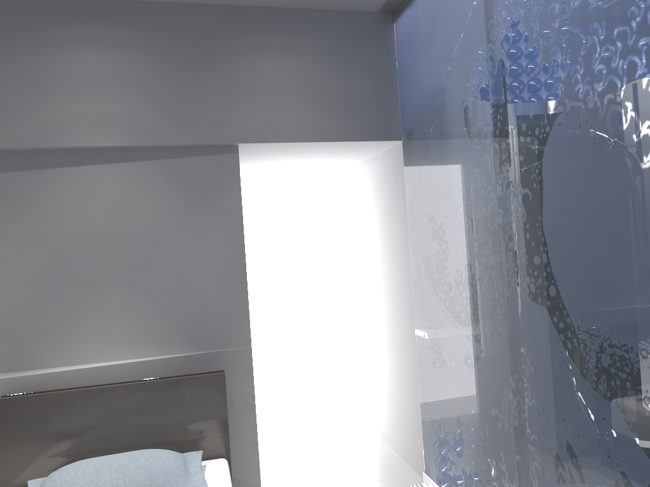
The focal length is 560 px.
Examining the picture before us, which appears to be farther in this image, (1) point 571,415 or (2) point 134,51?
(2) point 134,51

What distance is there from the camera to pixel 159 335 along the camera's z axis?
2.94 metres

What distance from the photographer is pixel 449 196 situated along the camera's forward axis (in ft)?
8.89

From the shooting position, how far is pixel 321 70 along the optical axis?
10.4ft

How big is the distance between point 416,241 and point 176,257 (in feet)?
4.29

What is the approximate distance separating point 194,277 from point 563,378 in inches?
73.6

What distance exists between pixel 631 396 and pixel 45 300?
258 cm

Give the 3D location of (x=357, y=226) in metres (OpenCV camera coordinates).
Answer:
(0.25, -0.13, 4.30)

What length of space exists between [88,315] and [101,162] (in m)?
0.79

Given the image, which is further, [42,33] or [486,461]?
[42,33]

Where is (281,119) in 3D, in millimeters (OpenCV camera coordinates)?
(-239, -681, 3091)

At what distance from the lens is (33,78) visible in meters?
2.77

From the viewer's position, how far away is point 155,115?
292cm

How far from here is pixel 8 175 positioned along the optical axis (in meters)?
2.79

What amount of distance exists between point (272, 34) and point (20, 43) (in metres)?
1.26

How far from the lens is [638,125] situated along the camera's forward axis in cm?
152

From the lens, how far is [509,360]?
2.24 metres

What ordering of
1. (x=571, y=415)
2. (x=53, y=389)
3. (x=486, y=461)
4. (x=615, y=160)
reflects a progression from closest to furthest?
1. (x=615, y=160)
2. (x=571, y=415)
3. (x=486, y=461)
4. (x=53, y=389)

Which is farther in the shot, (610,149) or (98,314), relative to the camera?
(98,314)

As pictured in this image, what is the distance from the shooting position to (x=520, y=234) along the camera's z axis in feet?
6.89

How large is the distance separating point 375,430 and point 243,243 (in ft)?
6.50

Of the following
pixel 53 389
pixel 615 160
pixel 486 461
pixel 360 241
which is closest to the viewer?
pixel 615 160

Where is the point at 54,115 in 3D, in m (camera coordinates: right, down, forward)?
(-1.34, -0.64, 2.79)
